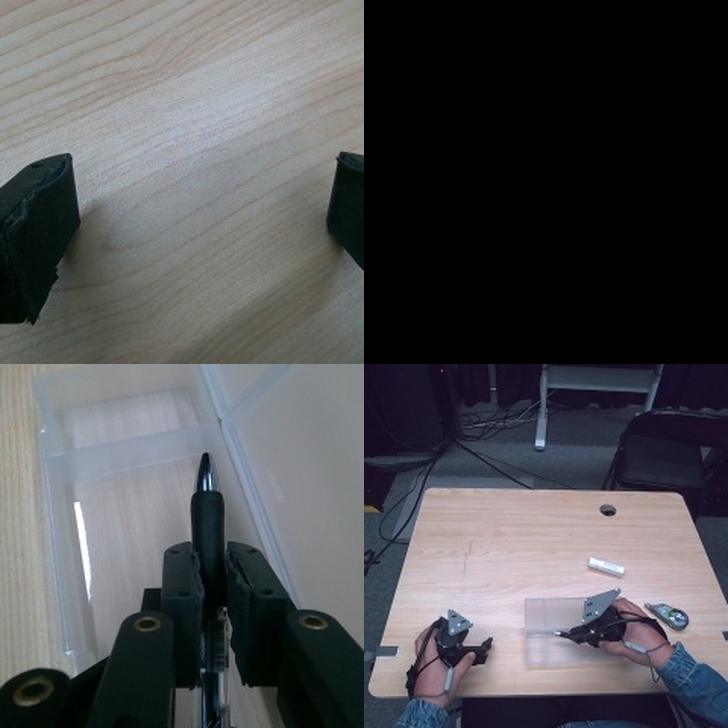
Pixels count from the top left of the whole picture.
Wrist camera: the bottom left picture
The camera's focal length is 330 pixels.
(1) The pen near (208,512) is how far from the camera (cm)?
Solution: about 9.8 cm
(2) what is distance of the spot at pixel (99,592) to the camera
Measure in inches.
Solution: about 5.0 in
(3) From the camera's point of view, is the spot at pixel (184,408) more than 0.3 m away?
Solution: no
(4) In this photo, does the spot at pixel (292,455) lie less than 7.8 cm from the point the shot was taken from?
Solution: no
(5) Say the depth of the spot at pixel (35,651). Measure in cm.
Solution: about 12.0 cm
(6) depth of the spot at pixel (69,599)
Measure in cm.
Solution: about 12.6 cm
